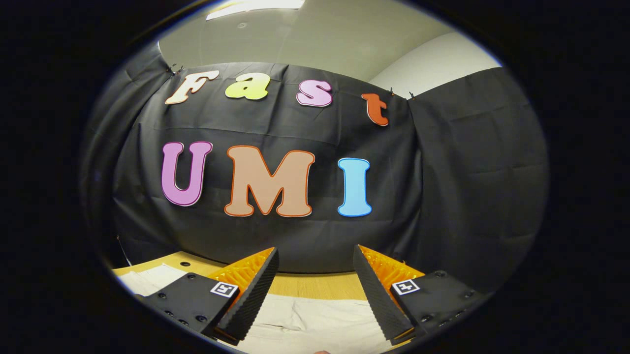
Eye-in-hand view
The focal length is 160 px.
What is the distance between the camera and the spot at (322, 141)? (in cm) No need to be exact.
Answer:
roughly 66 centimetres
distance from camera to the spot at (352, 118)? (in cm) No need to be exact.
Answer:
roughly 74 centimetres
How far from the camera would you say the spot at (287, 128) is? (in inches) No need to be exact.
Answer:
roughly 25 inches
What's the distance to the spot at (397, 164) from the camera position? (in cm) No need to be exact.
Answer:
roughly 78 centimetres
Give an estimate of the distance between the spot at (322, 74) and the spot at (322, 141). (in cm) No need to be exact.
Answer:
roughly 55 centimetres
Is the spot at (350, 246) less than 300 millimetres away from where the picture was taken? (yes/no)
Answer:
no
